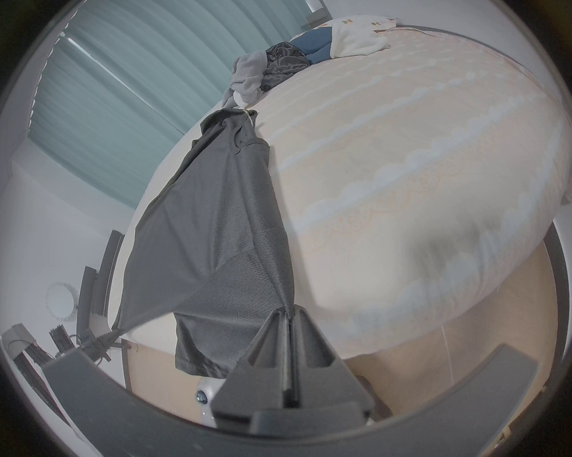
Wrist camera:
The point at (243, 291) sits 110 millimeters from the camera.
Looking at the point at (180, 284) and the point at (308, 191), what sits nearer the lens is the point at (308, 191).
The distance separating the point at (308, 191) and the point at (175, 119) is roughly 1846 millimeters.
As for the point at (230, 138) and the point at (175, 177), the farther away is the point at (175, 177).
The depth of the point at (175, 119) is 1133 millimeters.
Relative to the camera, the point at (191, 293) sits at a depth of 143 millimeters.
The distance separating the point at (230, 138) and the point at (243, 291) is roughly 253 millimeters.
